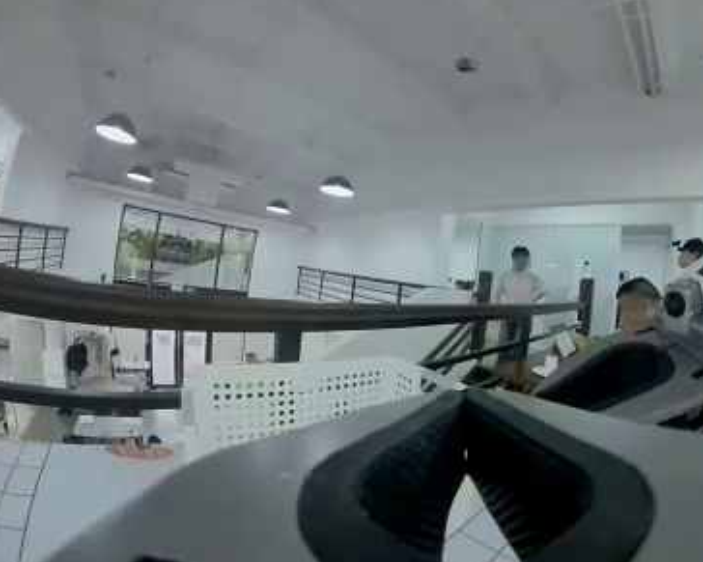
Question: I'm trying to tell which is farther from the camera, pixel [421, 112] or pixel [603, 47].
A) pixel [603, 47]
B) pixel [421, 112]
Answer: B

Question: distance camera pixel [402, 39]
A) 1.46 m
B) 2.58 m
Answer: B

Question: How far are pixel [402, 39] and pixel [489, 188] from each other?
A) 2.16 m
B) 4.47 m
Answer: A

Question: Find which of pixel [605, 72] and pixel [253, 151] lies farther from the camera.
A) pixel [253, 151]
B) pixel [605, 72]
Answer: A

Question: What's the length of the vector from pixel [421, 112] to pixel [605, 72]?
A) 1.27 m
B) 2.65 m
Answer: B

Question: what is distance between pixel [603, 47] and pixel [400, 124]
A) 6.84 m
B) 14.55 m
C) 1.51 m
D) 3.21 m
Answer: D

